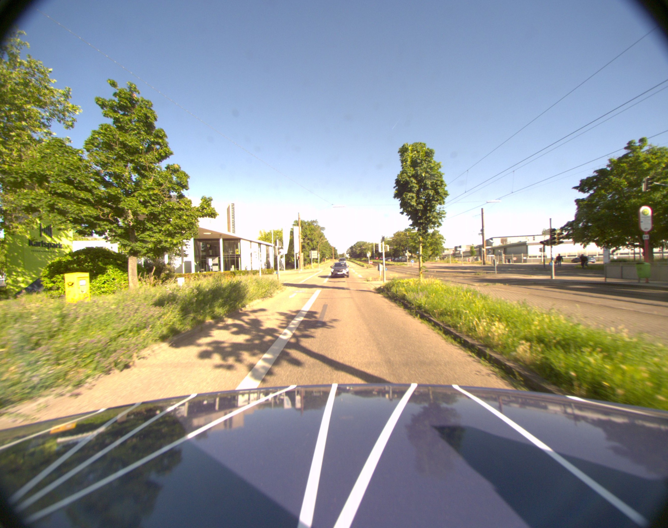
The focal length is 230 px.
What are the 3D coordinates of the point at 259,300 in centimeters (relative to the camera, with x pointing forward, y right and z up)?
(974, -315, -141)

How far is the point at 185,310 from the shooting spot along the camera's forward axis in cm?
541

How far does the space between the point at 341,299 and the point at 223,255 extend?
40342 mm

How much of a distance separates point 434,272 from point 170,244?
2561 centimetres

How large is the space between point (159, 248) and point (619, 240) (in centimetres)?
4216

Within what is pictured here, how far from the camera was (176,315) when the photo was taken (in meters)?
5.06

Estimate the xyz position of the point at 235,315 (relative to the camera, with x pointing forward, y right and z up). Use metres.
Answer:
(6.62, -2.82, -1.38)

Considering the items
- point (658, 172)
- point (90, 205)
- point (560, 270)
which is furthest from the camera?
point (560, 270)

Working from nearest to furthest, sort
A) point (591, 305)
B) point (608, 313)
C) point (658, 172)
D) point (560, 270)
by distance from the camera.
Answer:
1. point (608, 313)
2. point (591, 305)
3. point (658, 172)
4. point (560, 270)

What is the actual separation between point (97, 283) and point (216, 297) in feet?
37.7

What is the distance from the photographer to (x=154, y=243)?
40.2 ft

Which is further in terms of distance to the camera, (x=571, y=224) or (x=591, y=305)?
(x=571, y=224)

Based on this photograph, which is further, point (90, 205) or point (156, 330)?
point (90, 205)

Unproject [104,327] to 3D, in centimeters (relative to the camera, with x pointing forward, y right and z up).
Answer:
(406, -400, -106)

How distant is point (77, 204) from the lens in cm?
1044

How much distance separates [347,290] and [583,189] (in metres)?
30.4

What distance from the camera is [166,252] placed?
46.0 feet

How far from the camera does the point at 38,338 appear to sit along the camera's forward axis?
3.44m

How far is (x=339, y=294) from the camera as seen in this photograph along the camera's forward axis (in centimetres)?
1236

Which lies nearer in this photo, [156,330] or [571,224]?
[156,330]

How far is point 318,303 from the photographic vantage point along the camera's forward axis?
9859 mm

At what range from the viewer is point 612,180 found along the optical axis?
77.5 feet

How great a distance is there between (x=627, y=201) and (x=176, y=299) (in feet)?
125
